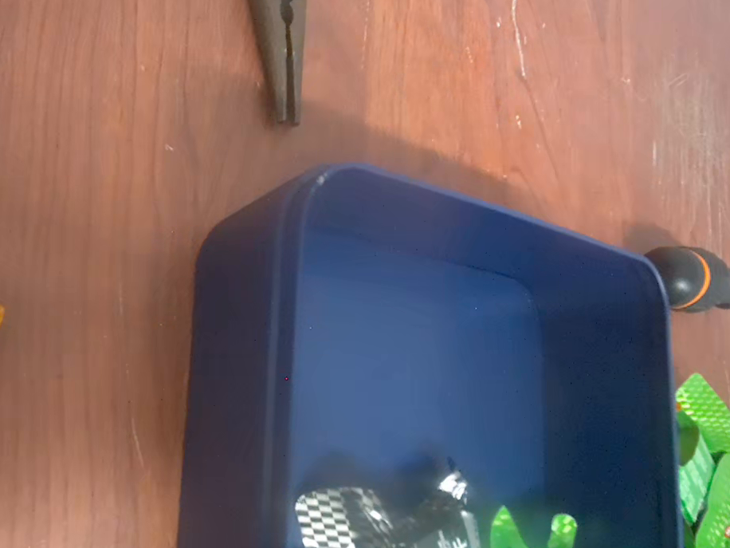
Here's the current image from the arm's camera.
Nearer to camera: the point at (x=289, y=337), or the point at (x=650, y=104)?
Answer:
point at (x=289, y=337)
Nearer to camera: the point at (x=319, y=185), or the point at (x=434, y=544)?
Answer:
point at (x=319, y=185)
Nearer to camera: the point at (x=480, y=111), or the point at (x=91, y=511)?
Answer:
point at (x=91, y=511)
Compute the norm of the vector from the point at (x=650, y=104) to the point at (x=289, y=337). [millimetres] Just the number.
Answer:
375
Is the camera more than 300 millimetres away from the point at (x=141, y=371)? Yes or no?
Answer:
no
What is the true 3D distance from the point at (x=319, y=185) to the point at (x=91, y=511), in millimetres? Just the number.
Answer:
108
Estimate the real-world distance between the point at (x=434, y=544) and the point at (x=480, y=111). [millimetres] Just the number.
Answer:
195
